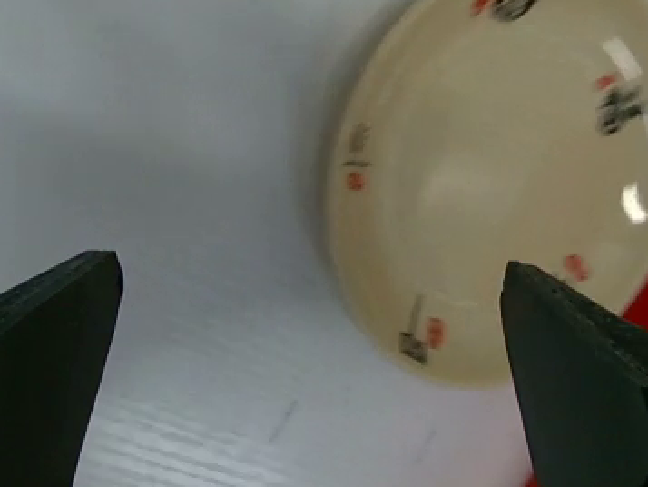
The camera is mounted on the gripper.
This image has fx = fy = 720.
<question>From the camera's point of view, is pixel [320, 22] more than 50cm away?</question>
<answer>No</answer>
<question>Camera distance of pixel [316, 68]? (in centimeters) Roughly is fine.</question>
<answer>Around 21cm</answer>
<question>Kindly provide the distance between pixel [541, 146] and pixel [20, 9]. (in centimeters) Roughly is fine.</question>
<answer>Around 18cm</answer>
<question>Quick check: how far is pixel [320, 22] from pixel [492, 104]? (in centimeters) Roughly is fine.</question>
<answer>Around 7cm</answer>
<question>From this vantage point, how far off is pixel [97, 288]? (in centimeters) Roughly is fine.</question>
<answer>Around 14cm</answer>
